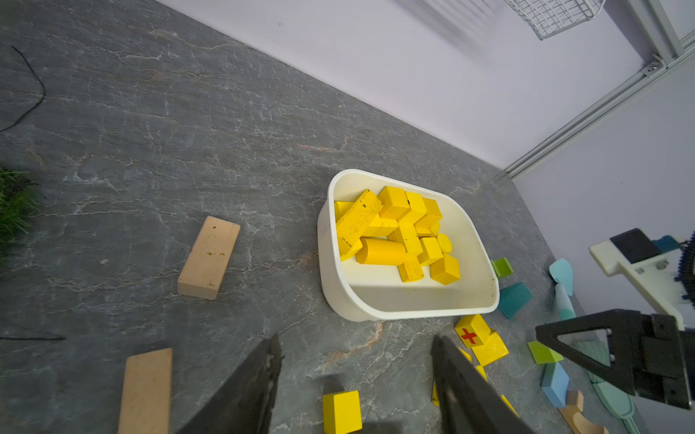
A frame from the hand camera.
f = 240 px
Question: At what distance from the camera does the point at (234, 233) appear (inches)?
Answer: 8.8 inches.

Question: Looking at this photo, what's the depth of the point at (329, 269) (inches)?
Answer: 9.4 inches.

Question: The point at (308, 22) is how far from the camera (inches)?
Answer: 17.4 inches.

